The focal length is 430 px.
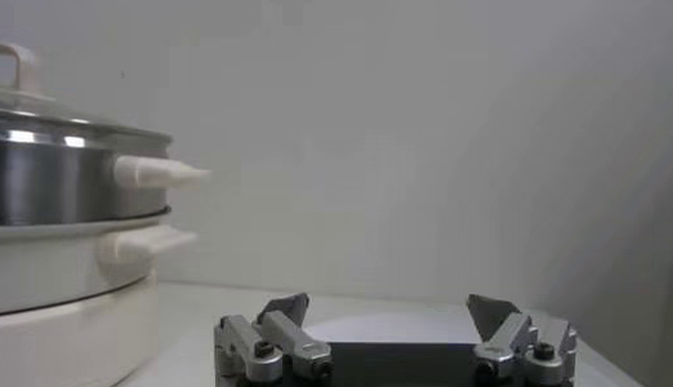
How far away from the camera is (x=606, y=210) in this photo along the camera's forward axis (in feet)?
2.15

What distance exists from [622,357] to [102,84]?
957 millimetres

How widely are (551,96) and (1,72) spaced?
860 millimetres

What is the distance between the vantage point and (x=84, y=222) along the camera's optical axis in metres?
0.32

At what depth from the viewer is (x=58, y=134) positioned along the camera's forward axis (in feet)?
0.98

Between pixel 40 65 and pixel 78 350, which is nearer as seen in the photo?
pixel 78 350

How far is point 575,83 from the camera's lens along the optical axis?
639 millimetres

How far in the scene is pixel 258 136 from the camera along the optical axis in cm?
68.1

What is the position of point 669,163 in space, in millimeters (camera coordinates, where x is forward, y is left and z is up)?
(643, -535, 49)

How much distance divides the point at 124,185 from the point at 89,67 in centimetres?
46.3

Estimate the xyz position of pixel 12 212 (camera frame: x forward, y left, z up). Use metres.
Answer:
(0.282, 0.202, -0.012)

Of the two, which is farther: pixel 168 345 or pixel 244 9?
pixel 244 9

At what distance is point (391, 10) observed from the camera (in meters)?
0.65

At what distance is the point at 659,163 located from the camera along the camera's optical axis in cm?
64.3

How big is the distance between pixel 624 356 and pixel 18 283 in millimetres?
821

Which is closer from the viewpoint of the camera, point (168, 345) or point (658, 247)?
point (168, 345)

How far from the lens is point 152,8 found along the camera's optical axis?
682 mm
